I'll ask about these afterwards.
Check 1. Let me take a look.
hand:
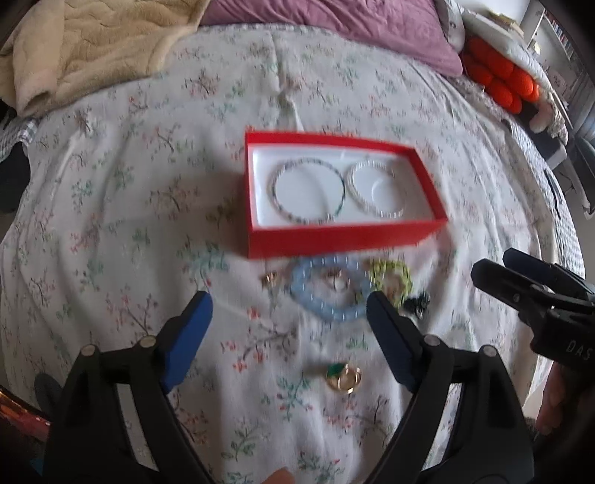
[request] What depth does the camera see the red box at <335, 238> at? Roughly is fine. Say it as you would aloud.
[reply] one hundred seventy-three millimetres
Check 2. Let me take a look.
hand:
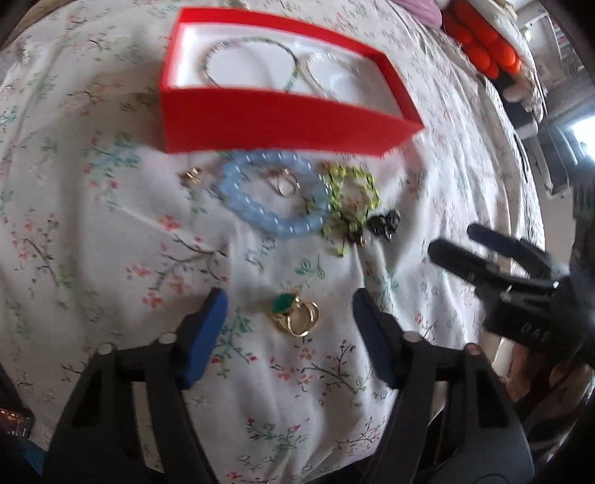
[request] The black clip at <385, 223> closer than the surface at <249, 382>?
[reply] no
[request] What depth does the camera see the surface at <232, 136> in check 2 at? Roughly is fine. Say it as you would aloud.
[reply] one hundred twenty-five millimetres
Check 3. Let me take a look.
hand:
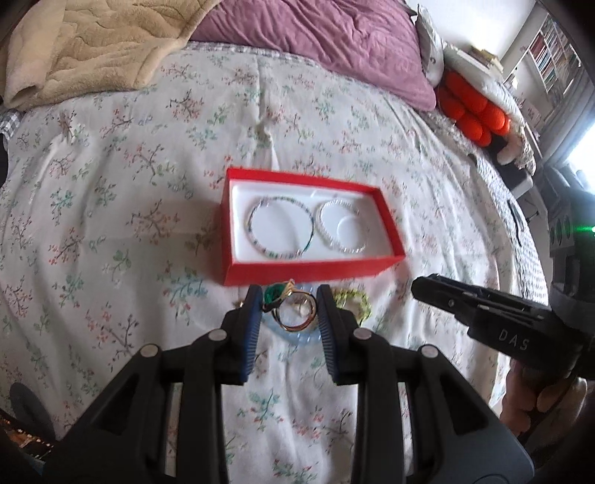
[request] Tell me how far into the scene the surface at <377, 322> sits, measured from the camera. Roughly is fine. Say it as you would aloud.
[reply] two hundred thirty-five millimetres
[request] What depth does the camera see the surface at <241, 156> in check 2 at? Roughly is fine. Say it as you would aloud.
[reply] one hundred forty-one millimetres
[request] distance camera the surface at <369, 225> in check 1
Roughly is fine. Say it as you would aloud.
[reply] one hundred fifty-eight millimetres
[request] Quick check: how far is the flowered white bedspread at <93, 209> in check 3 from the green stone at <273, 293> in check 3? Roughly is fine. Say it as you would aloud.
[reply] two hundred thirty millimetres
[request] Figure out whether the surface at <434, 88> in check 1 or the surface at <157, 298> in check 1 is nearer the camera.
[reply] the surface at <157, 298> in check 1
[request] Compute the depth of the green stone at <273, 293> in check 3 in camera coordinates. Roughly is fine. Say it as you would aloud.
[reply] one hundred sixteen millimetres
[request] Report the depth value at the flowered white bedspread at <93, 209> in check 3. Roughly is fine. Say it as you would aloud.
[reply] one hundred eighty-seven millimetres
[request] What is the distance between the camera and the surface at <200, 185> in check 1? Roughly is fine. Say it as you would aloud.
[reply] two hundred nine millimetres
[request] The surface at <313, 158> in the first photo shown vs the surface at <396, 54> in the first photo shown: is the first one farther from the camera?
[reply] no
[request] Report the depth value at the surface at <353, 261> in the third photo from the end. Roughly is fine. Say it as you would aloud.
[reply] two hundred five millimetres
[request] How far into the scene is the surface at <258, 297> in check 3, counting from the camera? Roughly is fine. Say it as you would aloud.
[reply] one hundred eight millimetres
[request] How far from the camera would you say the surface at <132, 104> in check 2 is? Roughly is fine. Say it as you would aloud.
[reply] one hundred eleven millimetres
